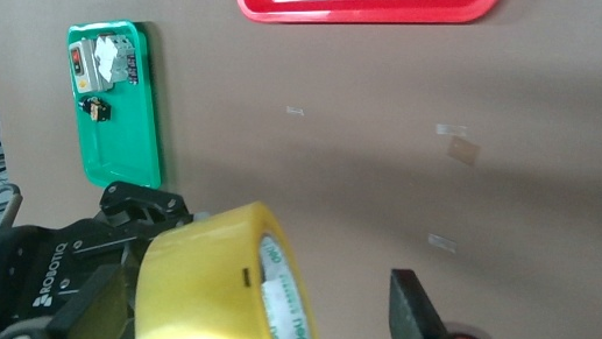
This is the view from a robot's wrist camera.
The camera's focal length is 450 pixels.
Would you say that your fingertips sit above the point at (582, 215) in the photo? No
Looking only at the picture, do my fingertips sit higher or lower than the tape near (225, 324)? Higher
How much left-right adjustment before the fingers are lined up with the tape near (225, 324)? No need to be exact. Left: 1 cm
